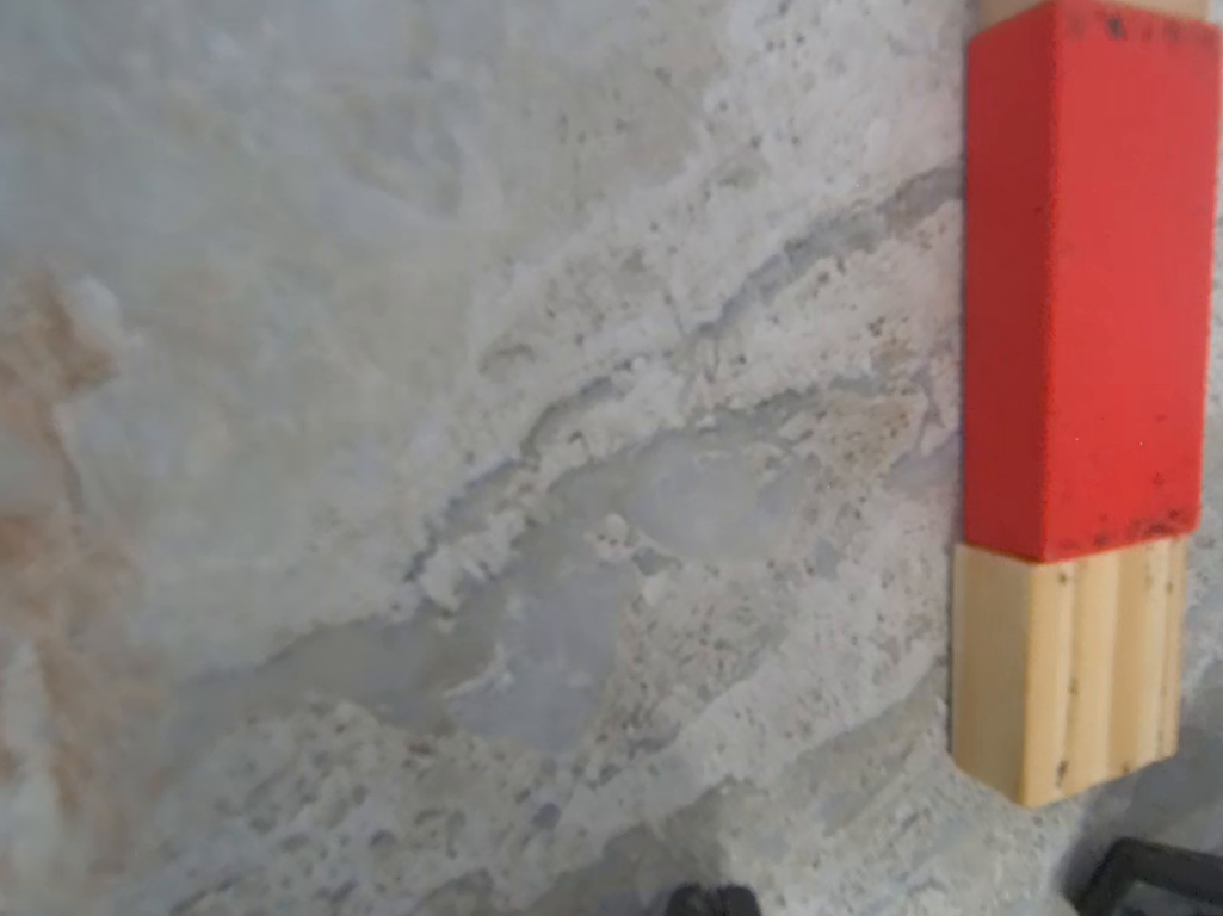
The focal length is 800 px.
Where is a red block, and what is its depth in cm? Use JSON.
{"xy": [1093, 80], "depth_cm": 8.8}
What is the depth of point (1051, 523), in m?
0.094
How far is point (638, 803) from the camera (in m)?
0.092
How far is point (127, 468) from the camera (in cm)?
6.7
